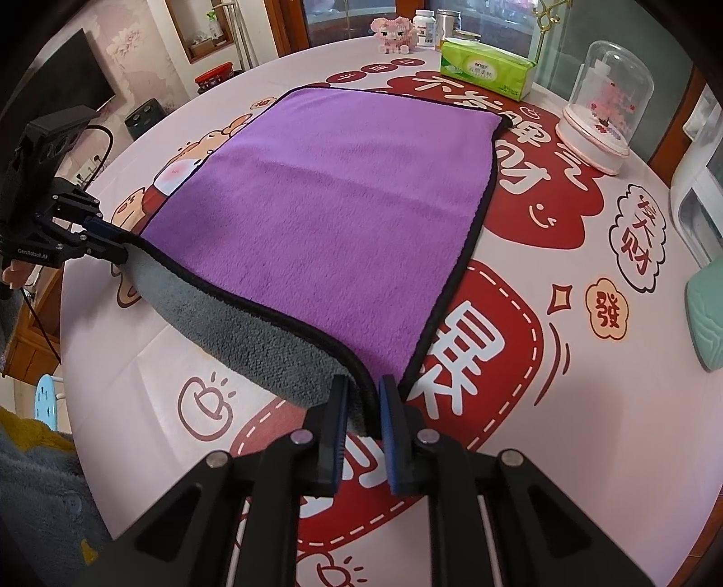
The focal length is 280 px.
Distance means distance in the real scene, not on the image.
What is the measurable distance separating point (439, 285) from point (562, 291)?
0.311 ft

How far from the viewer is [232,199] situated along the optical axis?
0.685 feet

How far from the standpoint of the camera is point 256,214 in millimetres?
198

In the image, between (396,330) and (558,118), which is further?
(558,118)

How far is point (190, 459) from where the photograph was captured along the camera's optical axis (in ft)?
0.44

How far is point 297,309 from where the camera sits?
0.17 metres

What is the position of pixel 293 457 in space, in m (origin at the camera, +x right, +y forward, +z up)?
(-0.019, 0.067, -0.040)

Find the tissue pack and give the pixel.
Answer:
[485, 75]

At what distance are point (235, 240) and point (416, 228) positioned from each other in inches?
5.28

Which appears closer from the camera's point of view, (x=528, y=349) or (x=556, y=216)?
(x=528, y=349)

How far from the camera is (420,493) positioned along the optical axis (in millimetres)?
64

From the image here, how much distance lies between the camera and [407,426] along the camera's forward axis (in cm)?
8.6

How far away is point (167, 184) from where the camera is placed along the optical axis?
0.805ft

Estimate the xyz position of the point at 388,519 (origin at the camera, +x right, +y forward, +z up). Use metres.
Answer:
(0.014, 0.118, -0.113)

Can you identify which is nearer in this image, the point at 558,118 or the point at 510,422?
the point at 510,422

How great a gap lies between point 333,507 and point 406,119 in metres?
0.33

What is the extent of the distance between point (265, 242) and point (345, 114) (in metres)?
0.18

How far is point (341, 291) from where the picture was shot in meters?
0.17

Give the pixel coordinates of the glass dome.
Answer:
(603,109)
